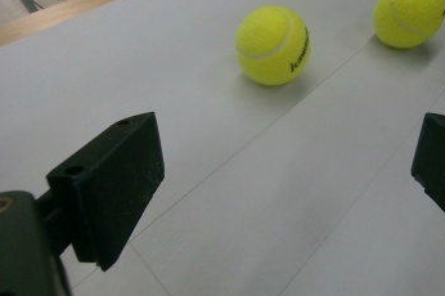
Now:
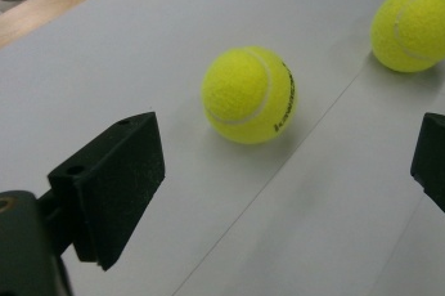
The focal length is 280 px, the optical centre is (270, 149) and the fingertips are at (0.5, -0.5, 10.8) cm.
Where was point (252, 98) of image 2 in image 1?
[276, 36]
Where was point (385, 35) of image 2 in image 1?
[383, 12]
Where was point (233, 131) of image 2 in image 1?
[259, 65]
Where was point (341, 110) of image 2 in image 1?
[346, 71]
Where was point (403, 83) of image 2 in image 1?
[398, 57]
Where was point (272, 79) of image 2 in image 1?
[292, 25]
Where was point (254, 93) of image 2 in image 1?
[277, 32]
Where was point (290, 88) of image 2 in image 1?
[305, 36]
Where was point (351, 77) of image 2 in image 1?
[356, 51]
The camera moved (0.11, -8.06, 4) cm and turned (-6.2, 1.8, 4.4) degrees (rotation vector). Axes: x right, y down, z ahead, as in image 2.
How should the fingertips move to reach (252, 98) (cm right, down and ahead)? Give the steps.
Same point in image 1: (276, 36)
Lens distortion: small
Corrected for the turn = (276, 36) rotated by (6.2, -1.8, -4.4) degrees = (257, -1)
Parallax in y = -1 - 98 = -99 px
Pixels from centre = -1 - 149 = -150 px
Depth = (focal length * move down - pixels from centre * move ahead) / parallax = (280 * (-8.06) - (-150) * 4) / (-99) = (-2256.8 - (-600)) / (-99) = -1656.8 / (-99) = 16.7 cm
Right of the camera = (x - centre x) * depth / focal length = (252 - 270) * 16.7 / 280 = -1.1 cm
Down from the camera = (y - centre y) * depth / focal length = (98 - 149) * 16.7 / 280 = -3.0 cm
From the fingertips = (right, down, depth) - fingertips = (-1.1, -3.0, 16.7) - (0.5, -0.5, 10.8) = (-1.6, -2.5, 5.9) cm
Is that point where the fingertips would close? no
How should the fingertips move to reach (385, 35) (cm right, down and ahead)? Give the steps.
Same point in image 1: (383, 12)
Lens distortion: small
Corrected for the turn = (383, 12) rotated by (6.2, -1.8, -4.4) degrees = (367, -34)
Parallax in y = -34 - 35 = -69 px
Pixels from centre = -34 - 149 = -183 px
Depth = (focal length * move down - pixels from centre * move ahead) / parallax = (280 * (-8.06) - (-183) * 4) / (-69) = (-2256.8 - (-732)) / (-69) = -1524.8 / (-69) = 22.1 cm
Right of the camera = (x - centre x) * depth / focal length = (385 - 270) * 22.1 / 280 = 9.1 cm
Down from the camera = (y - centre y) * depth / focal length = (35 - 149) * 22.1 / 280 = -9.0 cm
From the fingertips = (right, down, depth) - fingertips = (9.1, -9.0, 22.1) - (0.5, -0.5, 10.8) = (8.6, -8.5, 11.3) cm
Is that point where the fingertips would close? no
